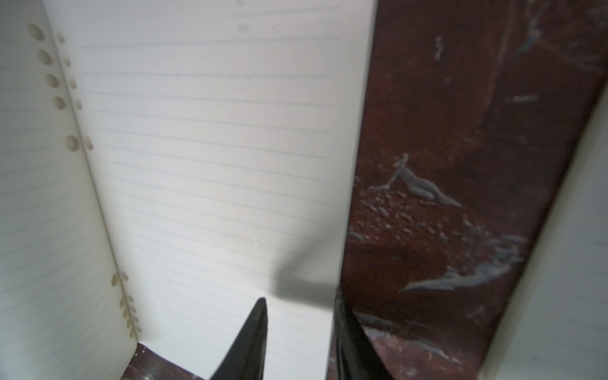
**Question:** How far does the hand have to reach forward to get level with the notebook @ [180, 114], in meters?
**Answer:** 0.027 m

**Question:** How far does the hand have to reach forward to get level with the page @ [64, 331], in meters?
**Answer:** 0.006 m

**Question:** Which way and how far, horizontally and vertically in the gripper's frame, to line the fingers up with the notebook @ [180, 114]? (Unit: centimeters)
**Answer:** 4.9 cm left, 7.4 cm up

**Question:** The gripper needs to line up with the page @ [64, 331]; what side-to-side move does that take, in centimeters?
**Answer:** 12.6 cm left

